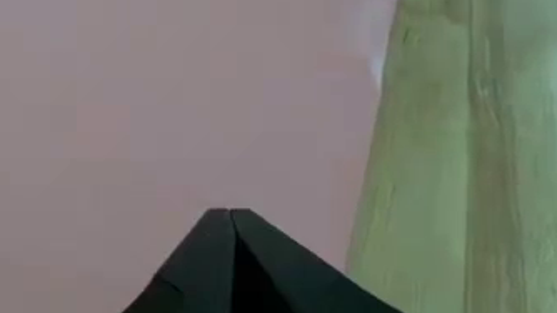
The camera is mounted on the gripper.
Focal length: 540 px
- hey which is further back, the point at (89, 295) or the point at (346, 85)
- I think the point at (346, 85).
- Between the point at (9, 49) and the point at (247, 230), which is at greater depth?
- The point at (9, 49) is further away.
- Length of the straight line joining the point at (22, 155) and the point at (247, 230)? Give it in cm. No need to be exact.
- approx 9 centimeters
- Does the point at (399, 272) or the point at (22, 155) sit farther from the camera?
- That would be the point at (399, 272).
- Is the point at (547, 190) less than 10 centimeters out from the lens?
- no
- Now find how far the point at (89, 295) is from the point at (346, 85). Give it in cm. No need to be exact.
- Roughly 13 centimeters.
